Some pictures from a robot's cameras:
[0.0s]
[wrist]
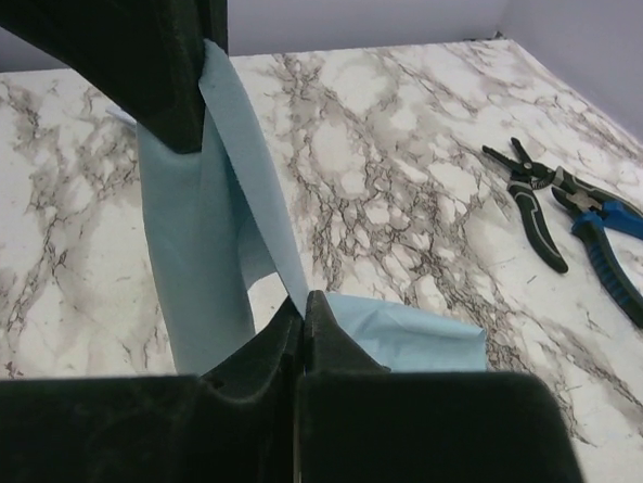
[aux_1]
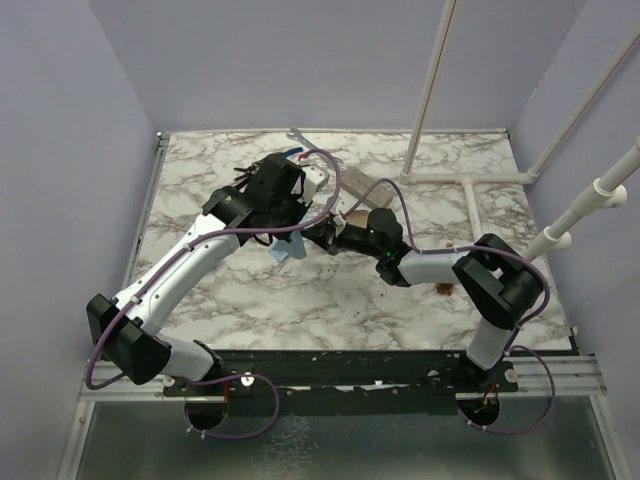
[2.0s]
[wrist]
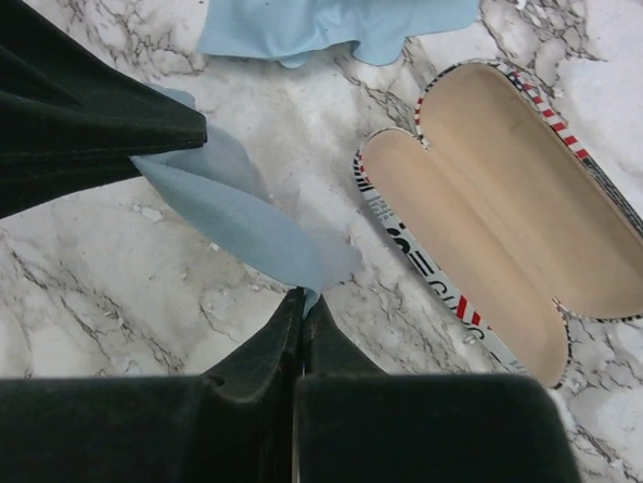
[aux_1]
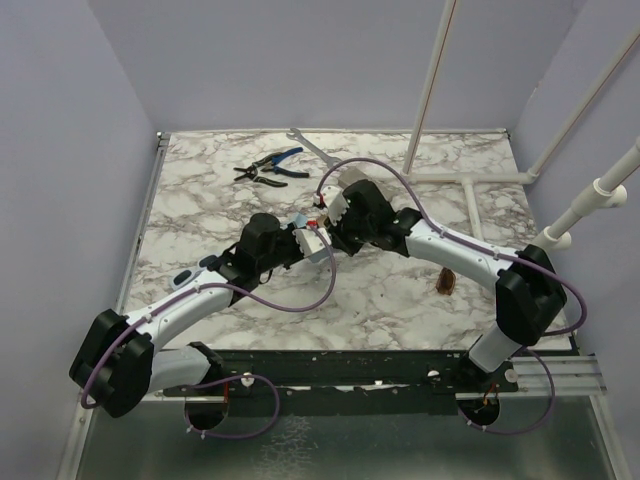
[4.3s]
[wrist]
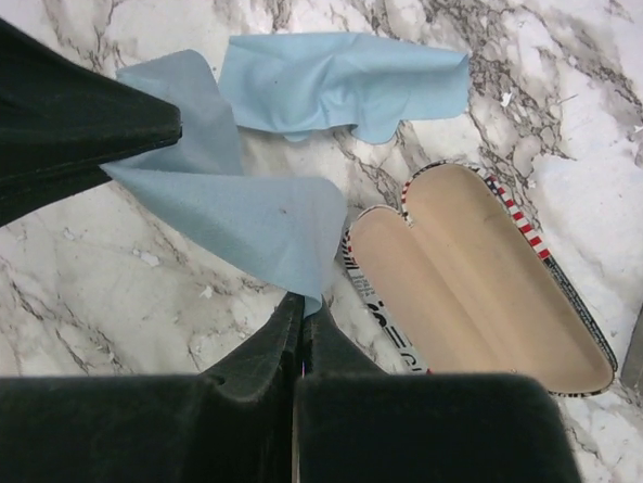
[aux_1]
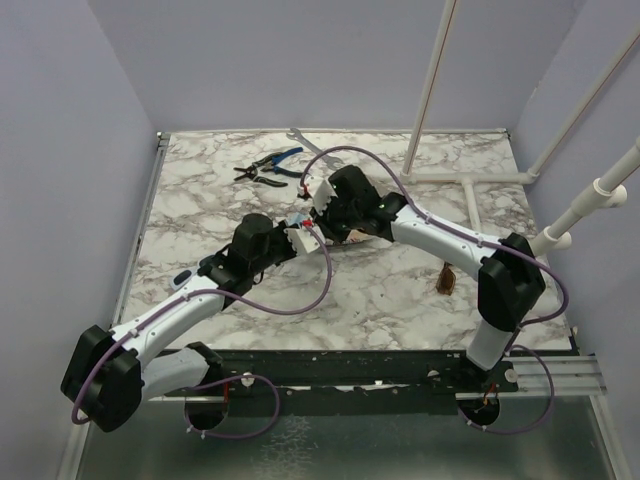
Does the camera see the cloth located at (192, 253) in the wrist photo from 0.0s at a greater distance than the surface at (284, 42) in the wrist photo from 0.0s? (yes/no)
No
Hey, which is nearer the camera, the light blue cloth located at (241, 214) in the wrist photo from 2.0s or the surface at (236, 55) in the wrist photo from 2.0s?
That would be the light blue cloth located at (241, 214) in the wrist photo from 2.0s.
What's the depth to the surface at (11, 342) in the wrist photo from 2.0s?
Somewhere near 0.26 m.
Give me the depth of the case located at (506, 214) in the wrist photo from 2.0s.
Around 0.24 m.
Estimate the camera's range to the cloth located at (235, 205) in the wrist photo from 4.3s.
Its depth is about 0.12 m.
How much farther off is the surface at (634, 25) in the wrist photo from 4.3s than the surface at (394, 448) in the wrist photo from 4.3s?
It's 0.23 m farther away.
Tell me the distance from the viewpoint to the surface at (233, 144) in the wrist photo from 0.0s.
Depth: 0.09 m.
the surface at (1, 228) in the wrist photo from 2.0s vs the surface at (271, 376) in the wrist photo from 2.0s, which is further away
The surface at (1, 228) in the wrist photo from 2.0s, by depth.
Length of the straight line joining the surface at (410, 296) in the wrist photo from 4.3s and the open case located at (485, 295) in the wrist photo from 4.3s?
Roughly 0.05 m in a straight line.
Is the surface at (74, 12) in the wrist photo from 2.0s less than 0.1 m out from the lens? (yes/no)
No
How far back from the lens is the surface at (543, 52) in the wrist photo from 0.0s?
Maybe 0.62 m.
